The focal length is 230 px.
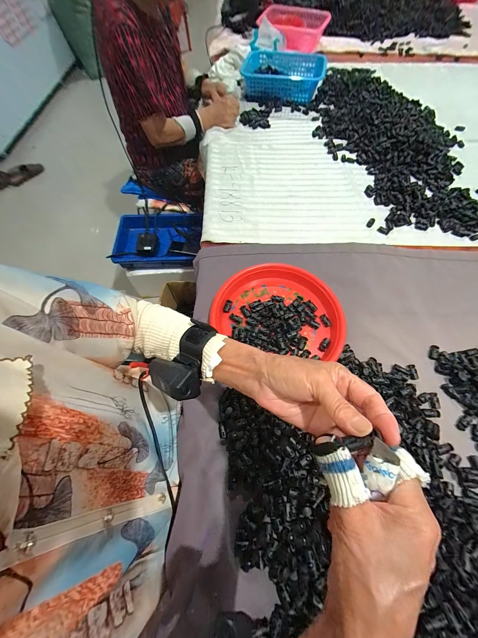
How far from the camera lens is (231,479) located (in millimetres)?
353

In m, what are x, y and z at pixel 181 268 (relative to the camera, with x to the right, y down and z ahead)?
(-0.230, -0.204, 0.926)

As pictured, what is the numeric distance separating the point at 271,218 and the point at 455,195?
50.7 centimetres

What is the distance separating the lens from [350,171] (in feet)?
2.27

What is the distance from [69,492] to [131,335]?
0.522 feet

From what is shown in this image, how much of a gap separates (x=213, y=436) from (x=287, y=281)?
333 millimetres

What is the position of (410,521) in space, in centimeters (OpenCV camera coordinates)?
(10.9, 12.9, 14.7)

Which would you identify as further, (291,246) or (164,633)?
(291,246)

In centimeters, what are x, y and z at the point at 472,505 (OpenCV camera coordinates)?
(34.1, 27.2, 33.6)

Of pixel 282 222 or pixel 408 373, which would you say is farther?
pixel 282 222

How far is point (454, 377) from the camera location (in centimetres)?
41.7

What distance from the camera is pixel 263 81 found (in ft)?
2.79

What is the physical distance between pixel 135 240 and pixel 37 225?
120.7 cm

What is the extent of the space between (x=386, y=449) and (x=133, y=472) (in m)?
0.28

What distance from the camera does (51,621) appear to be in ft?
0.53

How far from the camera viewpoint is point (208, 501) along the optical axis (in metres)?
0.32

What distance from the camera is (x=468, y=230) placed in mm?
585

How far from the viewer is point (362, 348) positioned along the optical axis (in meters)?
0.45

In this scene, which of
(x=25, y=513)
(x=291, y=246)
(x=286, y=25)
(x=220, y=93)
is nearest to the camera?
(x=25, y=513)

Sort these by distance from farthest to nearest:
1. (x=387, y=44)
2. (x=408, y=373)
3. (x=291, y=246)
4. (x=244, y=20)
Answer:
(x=244, y=20) → (x=387, y=44) → (x=291, y=246) → (x=408, y=373)

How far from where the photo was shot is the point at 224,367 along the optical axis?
25.9 cm

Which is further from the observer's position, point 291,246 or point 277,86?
point 277,86

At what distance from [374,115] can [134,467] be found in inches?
43.71
